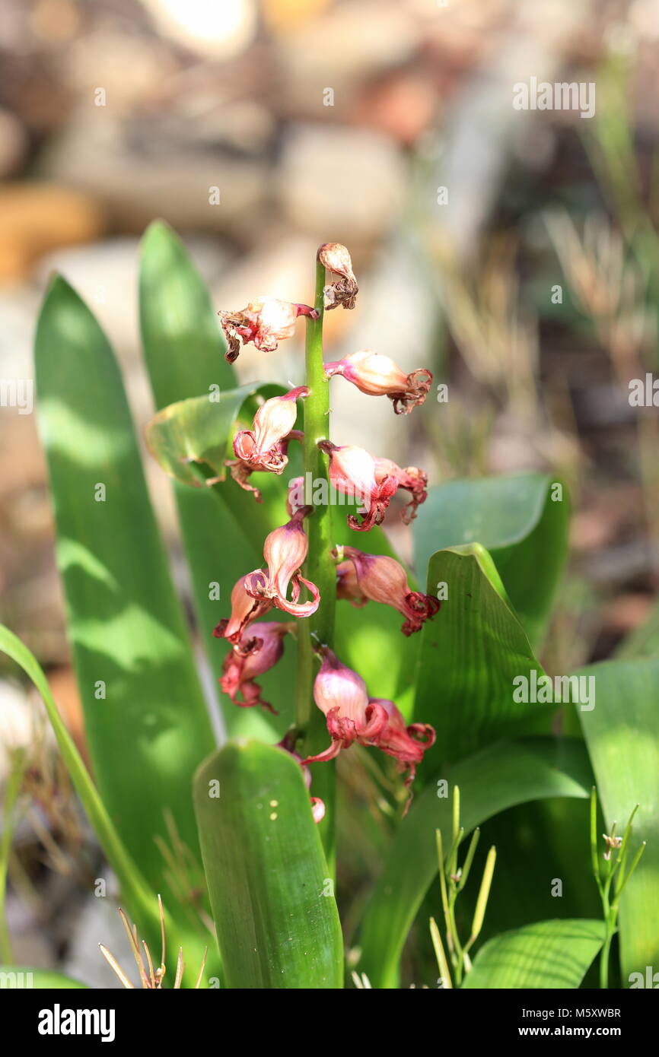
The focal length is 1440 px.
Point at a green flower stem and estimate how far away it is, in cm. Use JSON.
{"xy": [317, 566], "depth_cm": 37.0}
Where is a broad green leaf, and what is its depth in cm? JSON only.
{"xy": [116, 590], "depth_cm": 45.5}
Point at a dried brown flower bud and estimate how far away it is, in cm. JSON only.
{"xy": [344, 273], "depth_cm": 34.7}
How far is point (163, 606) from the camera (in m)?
0.462
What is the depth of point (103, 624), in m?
0.453
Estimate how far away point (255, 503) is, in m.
0.418
